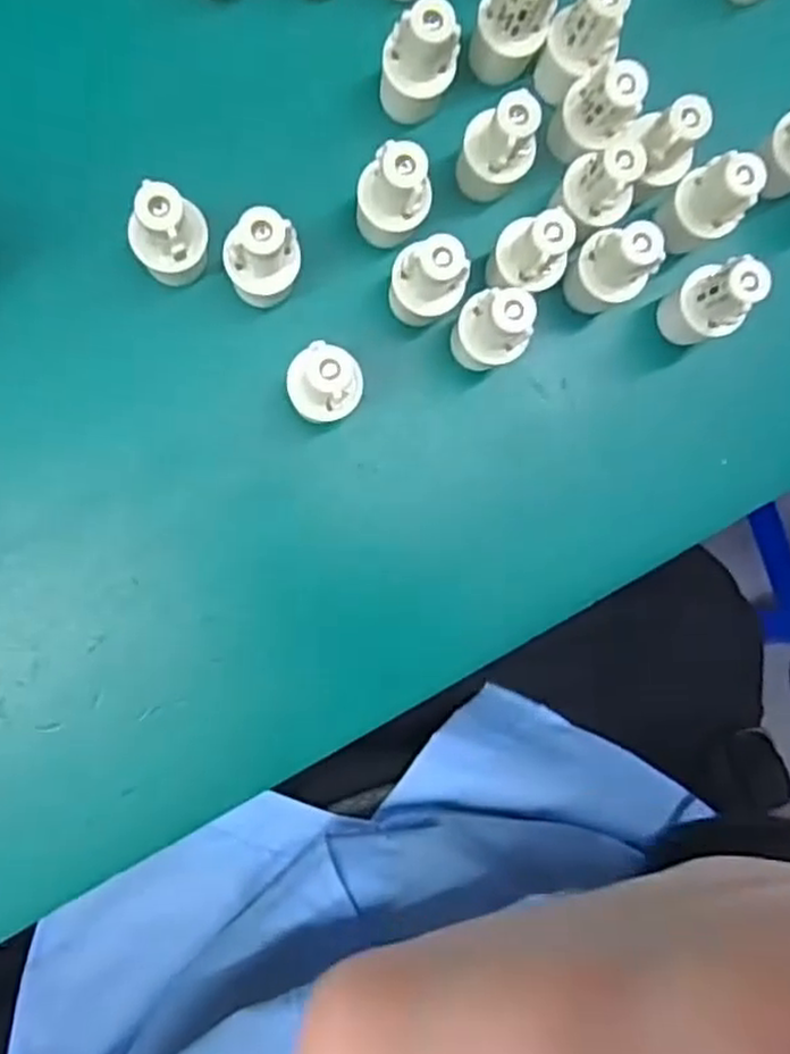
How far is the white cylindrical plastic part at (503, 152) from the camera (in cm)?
26.0
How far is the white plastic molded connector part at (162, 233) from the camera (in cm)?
24.7
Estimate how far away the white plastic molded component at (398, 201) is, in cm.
25.6
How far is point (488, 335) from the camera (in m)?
0.251
